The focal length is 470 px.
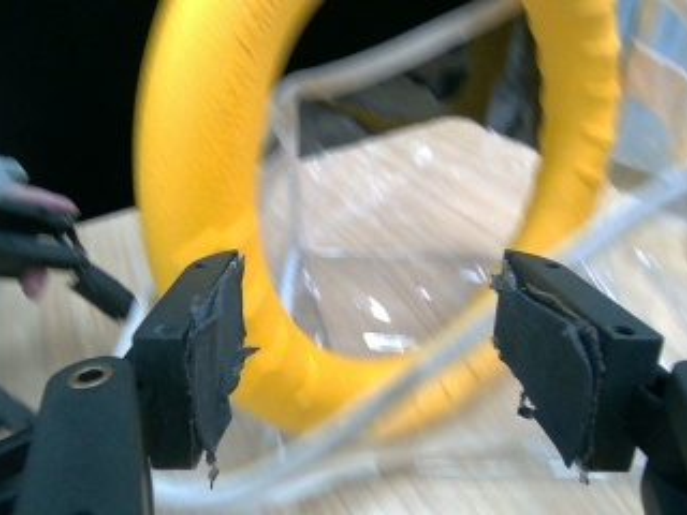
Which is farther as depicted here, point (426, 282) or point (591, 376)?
point (426, 282)

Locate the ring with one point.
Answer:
(187,162)

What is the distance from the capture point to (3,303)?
1.228ft

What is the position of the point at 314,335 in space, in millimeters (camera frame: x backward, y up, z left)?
(-337, -56, 21)

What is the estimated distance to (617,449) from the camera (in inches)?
2.88

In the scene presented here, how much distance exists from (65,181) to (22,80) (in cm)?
22.0

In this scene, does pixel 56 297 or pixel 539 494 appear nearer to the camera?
pixel 539 494

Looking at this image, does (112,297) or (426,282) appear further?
(426,282)

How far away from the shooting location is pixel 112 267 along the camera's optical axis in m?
0.410

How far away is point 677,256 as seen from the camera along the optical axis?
39.8 centimetres

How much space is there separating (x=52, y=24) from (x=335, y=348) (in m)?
0.918

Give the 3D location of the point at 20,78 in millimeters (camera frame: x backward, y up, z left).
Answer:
(-885, 350, 631)

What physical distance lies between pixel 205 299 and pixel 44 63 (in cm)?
105.8

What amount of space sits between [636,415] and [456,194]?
436 mm

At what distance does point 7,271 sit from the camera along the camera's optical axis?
0.241m

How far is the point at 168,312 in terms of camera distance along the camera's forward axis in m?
0.076

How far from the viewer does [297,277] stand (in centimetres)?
38.7

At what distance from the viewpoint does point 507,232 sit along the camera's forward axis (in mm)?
436
